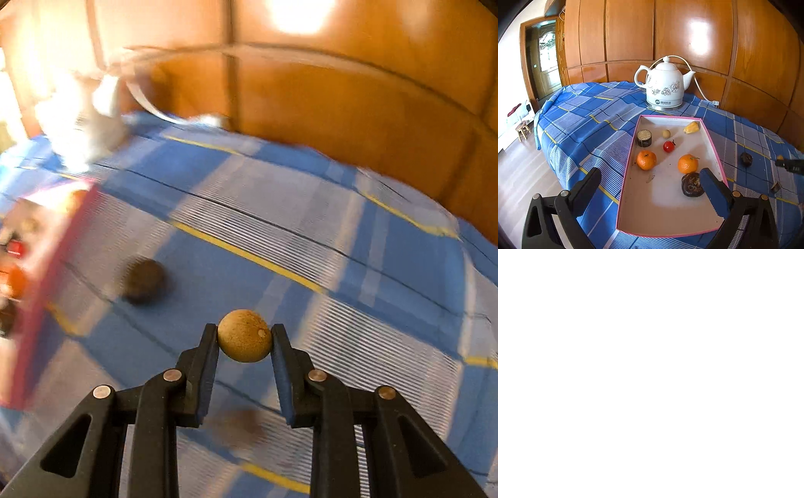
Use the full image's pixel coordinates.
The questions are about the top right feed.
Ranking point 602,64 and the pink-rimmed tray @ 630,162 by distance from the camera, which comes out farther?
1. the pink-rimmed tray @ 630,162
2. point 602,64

2.

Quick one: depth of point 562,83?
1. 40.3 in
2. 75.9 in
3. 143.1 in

2.

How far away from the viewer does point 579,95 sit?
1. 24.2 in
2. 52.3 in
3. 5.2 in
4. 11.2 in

1.

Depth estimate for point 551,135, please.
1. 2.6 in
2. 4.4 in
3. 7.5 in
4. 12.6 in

4.

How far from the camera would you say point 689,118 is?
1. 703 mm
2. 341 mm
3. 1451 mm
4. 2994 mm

2.

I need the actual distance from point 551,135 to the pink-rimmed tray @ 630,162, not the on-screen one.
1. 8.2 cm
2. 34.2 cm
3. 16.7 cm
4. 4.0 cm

2.

